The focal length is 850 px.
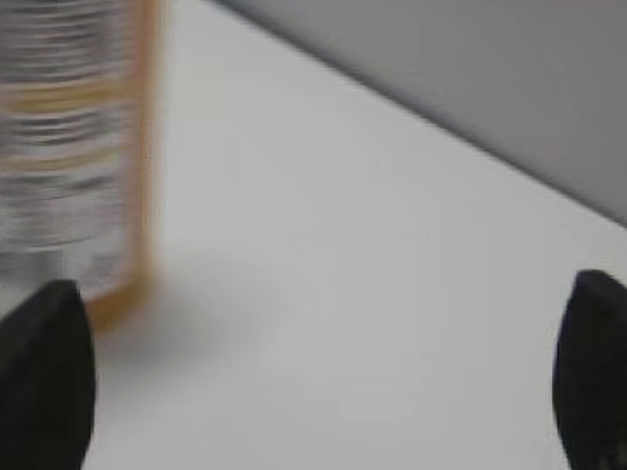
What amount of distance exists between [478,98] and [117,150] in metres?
0.155

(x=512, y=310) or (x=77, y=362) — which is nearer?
(x=77, y=362)

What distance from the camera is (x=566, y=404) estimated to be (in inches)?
4.70

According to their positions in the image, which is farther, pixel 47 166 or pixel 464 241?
pixel 464 241

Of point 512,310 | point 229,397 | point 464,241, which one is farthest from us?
point 464,241

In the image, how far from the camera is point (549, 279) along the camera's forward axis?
0.264 metres

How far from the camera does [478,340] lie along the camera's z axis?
0.802 ft

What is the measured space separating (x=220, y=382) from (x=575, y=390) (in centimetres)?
13.2

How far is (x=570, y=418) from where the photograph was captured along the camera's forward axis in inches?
4.68

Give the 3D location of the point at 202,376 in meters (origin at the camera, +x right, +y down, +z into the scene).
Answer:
(-0.029, 0.038, 0.233)

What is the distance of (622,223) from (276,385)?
0.452ft

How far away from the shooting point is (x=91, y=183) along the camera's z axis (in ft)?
0.716

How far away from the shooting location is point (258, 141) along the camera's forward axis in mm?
324

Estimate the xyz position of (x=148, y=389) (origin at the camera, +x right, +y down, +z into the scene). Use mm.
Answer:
(-43, 40, 230)

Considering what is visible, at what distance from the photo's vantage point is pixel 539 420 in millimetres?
223

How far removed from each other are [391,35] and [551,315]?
146 mm

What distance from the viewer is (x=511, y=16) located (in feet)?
0.965

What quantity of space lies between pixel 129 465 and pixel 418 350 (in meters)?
0.082

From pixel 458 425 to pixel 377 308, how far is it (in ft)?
0.149

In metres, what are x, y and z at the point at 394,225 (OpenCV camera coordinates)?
(0.027, -0.003, 0.284)

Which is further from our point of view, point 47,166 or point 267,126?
point 267,126

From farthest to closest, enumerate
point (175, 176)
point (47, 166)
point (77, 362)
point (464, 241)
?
1. point (175, 176)
2. point (464, 241)
3. point (47, 166)
4. point (77, 362)

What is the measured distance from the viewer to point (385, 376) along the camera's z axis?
23.3 centimetres
